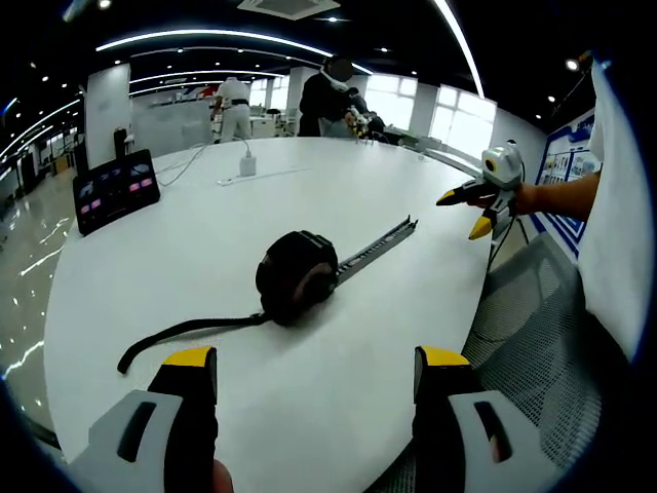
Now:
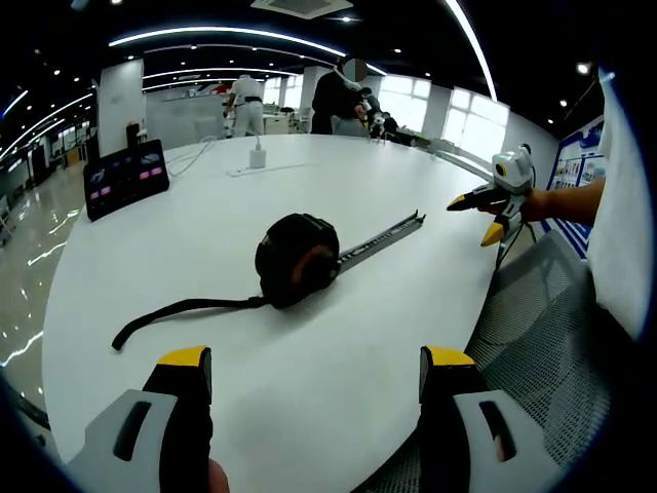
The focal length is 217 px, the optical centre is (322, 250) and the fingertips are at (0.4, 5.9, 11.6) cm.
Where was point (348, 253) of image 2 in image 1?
[344, 264]
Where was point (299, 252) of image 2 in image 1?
[300, 271]
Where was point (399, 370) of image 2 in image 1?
[397, 376]
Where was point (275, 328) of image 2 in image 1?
[278, 343]
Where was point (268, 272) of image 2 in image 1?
[269, 290]
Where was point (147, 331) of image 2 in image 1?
[151, 351]
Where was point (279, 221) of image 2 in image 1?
[279, 240]
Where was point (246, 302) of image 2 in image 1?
[248, 319]
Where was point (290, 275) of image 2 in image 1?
[291, 294]
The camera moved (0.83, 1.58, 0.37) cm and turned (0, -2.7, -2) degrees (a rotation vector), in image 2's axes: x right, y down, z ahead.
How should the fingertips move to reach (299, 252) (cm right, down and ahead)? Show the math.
In image 1: (300, 271)
Lens distortion: small
Without the rotation = (300, 271) rotated by (0, 2.7, 2) degrees = (310, 270)
Disparity in y = 270 − 252 = 18 px
Pixels from centre = 270 − 250 = 20 px
Depth = (focal length × move down − pixels from centre × move ahead) / disparity = (217 × 1.58 − 20 × 0.37) / 18 = (342.86 − 7.4) / 18 = 335.46 / 18 = 18.6 cm
Right of the camera = (x − centre x) × depth / focal length = (299 − 322) × 18.6 / 217 = -2.0 cm
Down from the camera = (y − centre y) × depth / focal length = (252 − 250) × 18.6 / 217 = 0.2 cm
Offset = (right, down, depth) − fingertips = (-2.0, 0.2, 18.6) − (0.4, 5.9, 11.6) = (-2.4, -5.7, 7.0) cm
Between the fingers? no
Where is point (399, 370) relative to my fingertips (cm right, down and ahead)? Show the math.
In image 1: (397, 376)
Lens distortion: too large to triangulate
Depth ≈ 17.4 cm
Right of the camera ≈ 7.3 cm
Down from the camera ≈ 11.4 cm
Offset = (right, down, depth) − fingertips = (7.3, 11.4, 17.4) − (0.4, 5.9, 11.6) = (6.9, 5.5, 5.8) cm
Between the fingers? no
